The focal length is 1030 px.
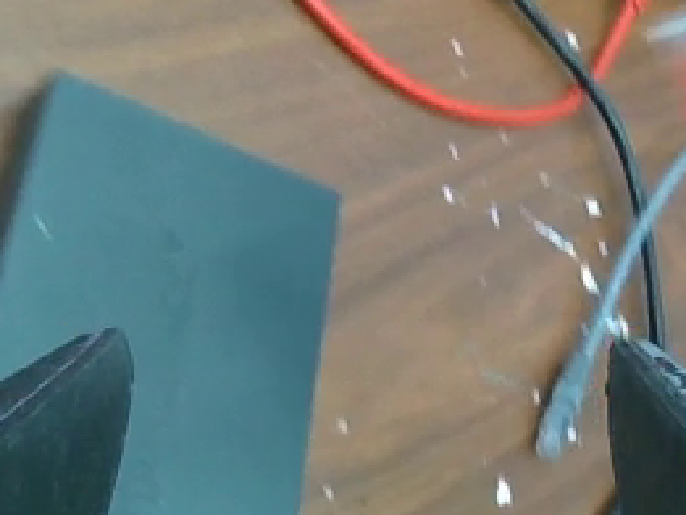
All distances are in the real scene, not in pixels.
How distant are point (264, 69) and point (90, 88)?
85mm

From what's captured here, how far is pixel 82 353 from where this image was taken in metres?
0.136

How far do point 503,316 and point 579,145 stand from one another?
0.103 m

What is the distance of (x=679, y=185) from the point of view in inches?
19.92

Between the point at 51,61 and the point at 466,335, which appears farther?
the point at 466,335

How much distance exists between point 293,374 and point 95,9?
13.0 cm

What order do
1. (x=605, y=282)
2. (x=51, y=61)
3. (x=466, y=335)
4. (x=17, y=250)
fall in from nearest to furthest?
1. (x=17, y=250)
2. (x=51, y=61)
3. (x=466, y=335)
4. (x=605, y=282)

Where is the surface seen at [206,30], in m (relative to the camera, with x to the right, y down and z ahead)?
(-0.046, -0.077, 0.347)

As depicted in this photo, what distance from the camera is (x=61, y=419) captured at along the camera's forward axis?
0.124m

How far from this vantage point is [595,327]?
0.436 metres

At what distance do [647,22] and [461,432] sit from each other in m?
0.264

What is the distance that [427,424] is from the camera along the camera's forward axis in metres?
0.368

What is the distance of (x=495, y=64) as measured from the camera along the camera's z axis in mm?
437

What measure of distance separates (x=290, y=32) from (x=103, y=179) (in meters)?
0.114

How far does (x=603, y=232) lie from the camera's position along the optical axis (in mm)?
457

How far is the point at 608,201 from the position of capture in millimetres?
465

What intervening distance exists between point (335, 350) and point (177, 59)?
110 mm

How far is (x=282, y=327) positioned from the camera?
0.310 meters

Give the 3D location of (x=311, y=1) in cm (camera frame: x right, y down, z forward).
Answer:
(-1.1, -9.4, 37.3)

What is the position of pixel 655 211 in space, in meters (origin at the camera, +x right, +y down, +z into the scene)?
(0.149, -0.022, 0.479)

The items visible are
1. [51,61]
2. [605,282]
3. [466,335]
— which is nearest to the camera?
[51,61]

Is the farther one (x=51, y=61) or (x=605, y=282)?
(x=605, y=282)
